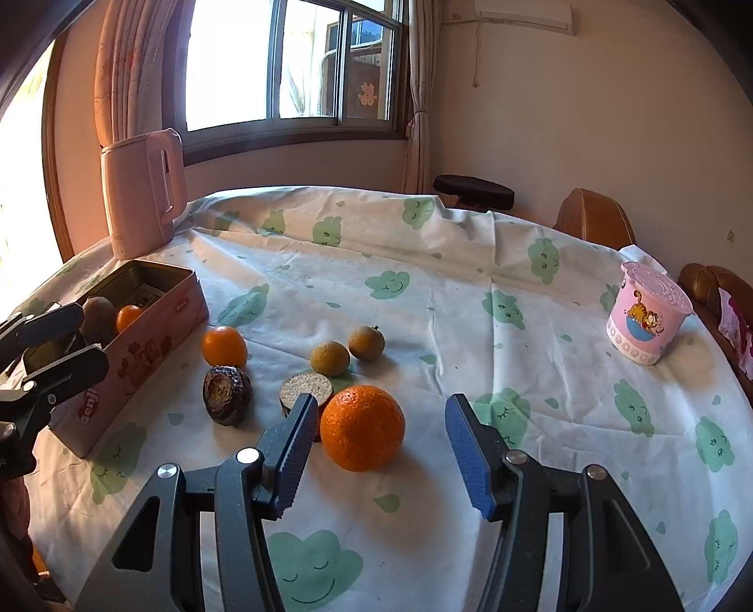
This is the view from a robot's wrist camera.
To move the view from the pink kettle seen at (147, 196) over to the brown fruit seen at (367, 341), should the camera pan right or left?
right
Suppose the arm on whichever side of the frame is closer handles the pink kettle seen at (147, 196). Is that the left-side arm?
yes
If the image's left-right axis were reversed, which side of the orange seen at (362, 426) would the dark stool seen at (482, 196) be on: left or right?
left
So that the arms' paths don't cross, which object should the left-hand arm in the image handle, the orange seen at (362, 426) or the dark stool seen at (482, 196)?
the orange
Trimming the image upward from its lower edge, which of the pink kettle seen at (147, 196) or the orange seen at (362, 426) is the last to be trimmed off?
the pink kettle
